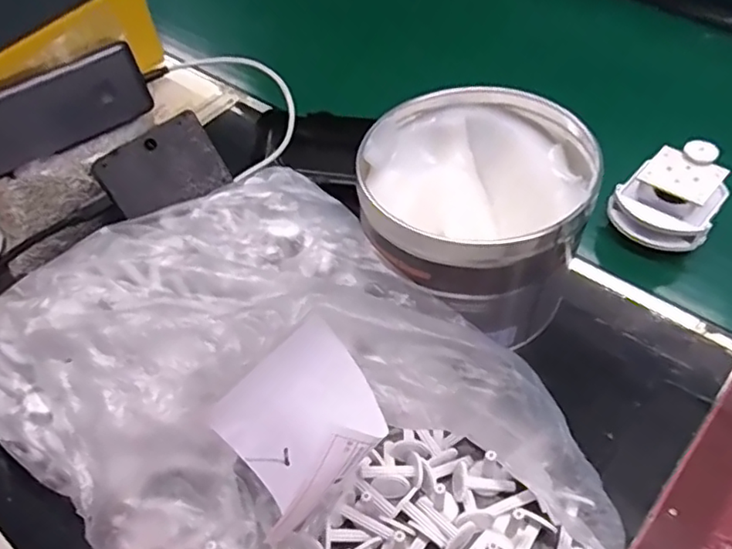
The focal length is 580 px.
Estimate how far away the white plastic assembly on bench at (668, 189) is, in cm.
39.2
